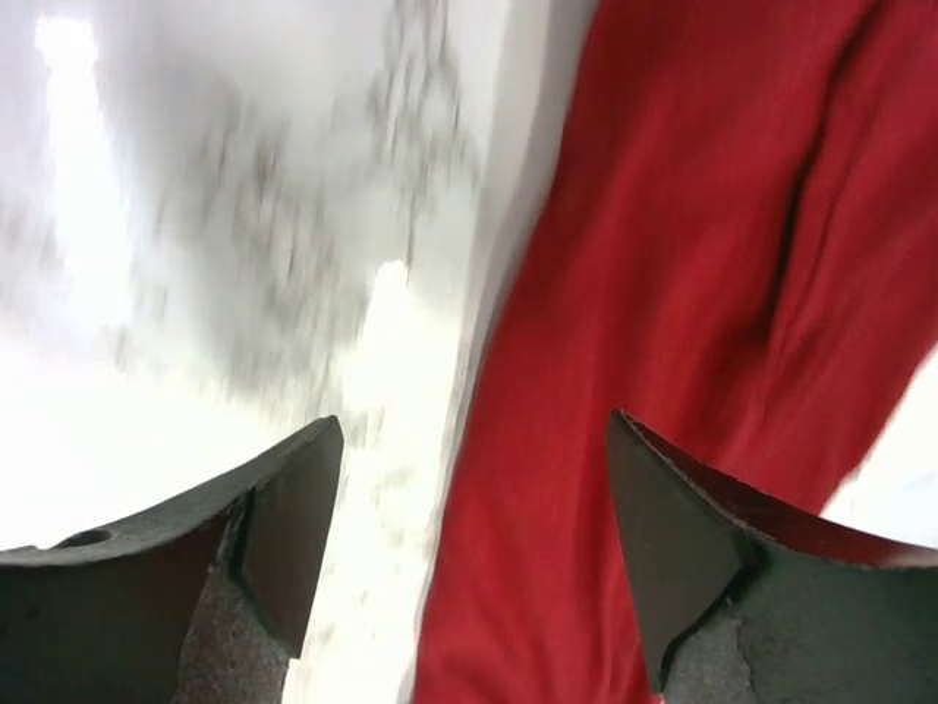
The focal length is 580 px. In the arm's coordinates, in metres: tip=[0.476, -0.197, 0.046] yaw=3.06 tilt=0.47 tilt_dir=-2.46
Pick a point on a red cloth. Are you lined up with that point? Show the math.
Red cloth: pixel (727, 282)
Where the gripper would land: (436, 365)
Offset right in the image ≈ 0.102 m
Offset up in the image ≈ 0.011 m
Image right, in the arm's axes = (cos(yaw), sin(yaw)) = (cos(3.06), sin(3.06)) = (-0.997, 0.082)
Image up, in the arm's axes = (-sin(yaw), cos(yaw)) = (-0.082, -0.997)
Move = offset right × image right + offset up × image up = 0.102 × (-0.997, 0.082) + 0.011 × (-0.082, -0.997) = (-0.103, -0.003) m
New position = tip + move = (0.476, -0.197) + (-0.103, -0.003) = (0.373, -0.200) m
Length of the move = √((-0.103)² + (-0.003)²) = 0.103 m
Lined up (within 0.02 m)? 0.103 ≥ 0.02, so no
